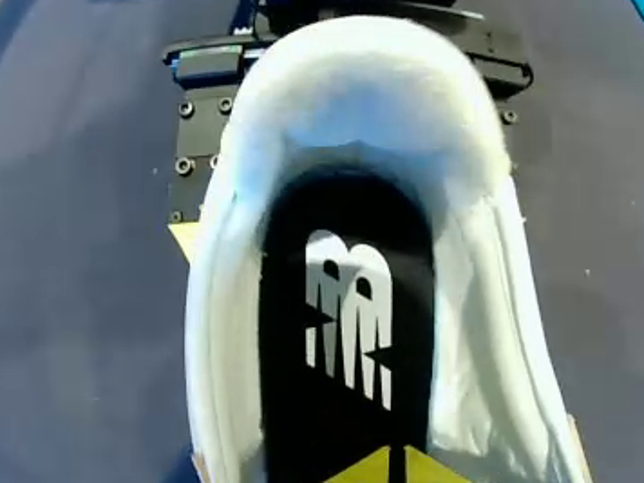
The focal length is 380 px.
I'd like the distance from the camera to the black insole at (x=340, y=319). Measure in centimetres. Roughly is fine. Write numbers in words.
twelve centimetres
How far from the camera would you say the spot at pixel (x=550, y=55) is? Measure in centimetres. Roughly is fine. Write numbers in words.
nineteen centimetres
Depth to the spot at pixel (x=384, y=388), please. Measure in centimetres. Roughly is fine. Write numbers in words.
twelve centimetres
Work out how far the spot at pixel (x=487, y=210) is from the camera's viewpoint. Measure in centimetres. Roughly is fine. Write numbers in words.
eight centimetres
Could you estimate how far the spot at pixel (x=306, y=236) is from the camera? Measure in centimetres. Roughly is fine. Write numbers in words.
thirteen centimetres
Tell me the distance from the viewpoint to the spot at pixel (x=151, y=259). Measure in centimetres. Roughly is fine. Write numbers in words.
seventeen centimetres
